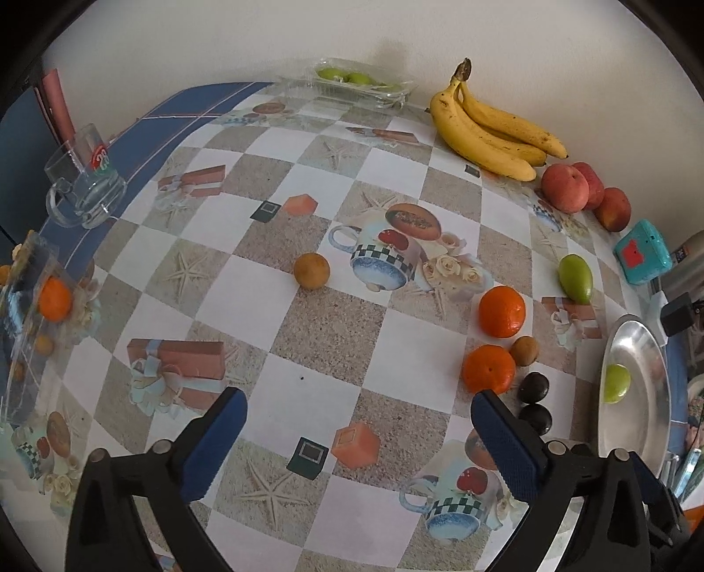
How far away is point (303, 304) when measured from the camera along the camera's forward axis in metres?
0.195

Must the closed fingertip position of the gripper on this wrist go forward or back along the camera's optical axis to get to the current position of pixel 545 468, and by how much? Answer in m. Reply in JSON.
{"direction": "back", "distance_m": 0.076}

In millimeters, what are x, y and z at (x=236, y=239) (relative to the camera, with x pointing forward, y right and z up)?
(212, -104, 61)

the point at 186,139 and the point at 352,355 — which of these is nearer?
the point at 352,355

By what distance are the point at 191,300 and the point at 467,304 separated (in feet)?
0.734

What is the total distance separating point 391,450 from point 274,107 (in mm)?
454

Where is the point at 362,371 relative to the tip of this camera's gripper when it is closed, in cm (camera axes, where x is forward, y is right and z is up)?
(5.0, 0.4, -0.7)

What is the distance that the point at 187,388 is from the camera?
6.29 inches

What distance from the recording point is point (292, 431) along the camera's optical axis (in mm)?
159

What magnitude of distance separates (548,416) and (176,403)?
275mm

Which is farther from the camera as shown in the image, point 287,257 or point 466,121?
point 466,121

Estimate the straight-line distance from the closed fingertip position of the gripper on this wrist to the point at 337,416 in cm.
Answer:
5.1

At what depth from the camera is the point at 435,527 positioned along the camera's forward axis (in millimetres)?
138

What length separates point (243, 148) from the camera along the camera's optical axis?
257mm

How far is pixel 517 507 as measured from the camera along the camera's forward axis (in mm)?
144

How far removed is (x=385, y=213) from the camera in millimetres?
238

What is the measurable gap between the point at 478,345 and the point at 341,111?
36.1cm

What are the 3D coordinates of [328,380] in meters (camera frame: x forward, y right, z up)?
(0.175, -0.019, -0.047)

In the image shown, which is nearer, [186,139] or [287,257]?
[287,257]

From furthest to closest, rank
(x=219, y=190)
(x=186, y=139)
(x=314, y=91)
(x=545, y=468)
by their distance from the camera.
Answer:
(x=314, y=91), (x=186, y=139), (x=219, y=190), (x=545, y=468)

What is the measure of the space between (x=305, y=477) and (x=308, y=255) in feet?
0.495

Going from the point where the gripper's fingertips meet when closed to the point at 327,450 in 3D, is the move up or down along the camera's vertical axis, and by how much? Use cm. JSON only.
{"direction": "down", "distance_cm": 5.6}

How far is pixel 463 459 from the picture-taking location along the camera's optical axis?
0.161 m

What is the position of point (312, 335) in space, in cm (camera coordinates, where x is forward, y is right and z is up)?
(18.7, -3.1, -1.8)

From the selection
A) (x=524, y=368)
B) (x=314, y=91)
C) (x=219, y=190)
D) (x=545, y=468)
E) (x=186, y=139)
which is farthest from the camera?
(x=314, y=91)

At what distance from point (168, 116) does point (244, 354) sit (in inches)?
19.50

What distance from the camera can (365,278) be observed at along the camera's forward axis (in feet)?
0.687
